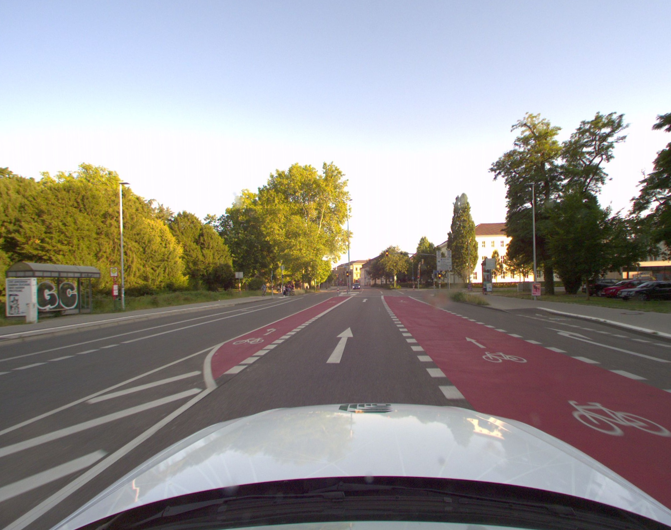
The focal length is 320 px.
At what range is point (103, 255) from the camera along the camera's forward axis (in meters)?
44.7

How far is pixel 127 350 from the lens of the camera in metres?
8.25

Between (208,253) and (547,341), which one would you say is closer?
(547,341)

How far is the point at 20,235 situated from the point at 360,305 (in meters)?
41.4

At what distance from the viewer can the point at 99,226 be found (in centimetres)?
4499

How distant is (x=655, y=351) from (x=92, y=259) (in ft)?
168

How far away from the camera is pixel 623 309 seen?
13.8 metres

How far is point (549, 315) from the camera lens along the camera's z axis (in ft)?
47.0

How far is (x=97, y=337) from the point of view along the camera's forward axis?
11.3m

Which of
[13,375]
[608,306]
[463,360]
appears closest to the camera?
[463,360]

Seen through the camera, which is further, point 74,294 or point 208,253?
point 208,253

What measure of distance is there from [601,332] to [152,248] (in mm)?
53847

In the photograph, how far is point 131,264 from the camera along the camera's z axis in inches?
1837

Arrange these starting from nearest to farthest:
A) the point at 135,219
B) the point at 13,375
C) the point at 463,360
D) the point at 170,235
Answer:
the point at 463,360 < the point at 13,375 < the point at 135,219 < the point at 170,235

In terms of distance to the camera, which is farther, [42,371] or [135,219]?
[135,219]

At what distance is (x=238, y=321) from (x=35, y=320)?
10.3 m

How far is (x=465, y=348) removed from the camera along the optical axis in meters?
6.92

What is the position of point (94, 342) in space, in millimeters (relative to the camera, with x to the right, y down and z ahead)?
(-7132, 2316, 10005)

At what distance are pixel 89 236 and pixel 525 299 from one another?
51.1m

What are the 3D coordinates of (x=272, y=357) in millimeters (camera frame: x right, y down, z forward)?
(-1259, 1866, 6528)

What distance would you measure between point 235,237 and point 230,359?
75.3 metres

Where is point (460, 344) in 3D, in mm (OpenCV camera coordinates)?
(3034, 1896, 7335)

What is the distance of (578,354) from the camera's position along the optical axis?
6143 mm
